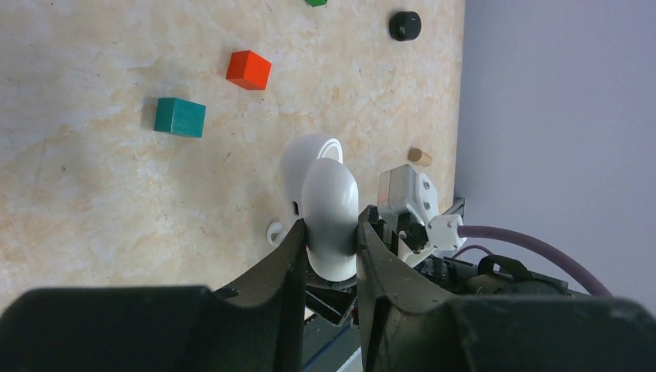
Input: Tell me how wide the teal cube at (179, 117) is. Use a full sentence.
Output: The width of the teal cube at (179, 117) is 3.4 centimeters.
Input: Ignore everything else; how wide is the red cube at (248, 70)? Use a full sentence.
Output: The width across the red cube at (248, 70) works out to 3.6 centimeters.
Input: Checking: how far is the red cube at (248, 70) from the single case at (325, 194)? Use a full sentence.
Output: As the crow flies, the red cube at (248, 70) to the single case is 19.3 centimeters.
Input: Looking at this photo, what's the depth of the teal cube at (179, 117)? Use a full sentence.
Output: The camera is separated from the teal cube at (179, 117) by 24.0 centimeters.
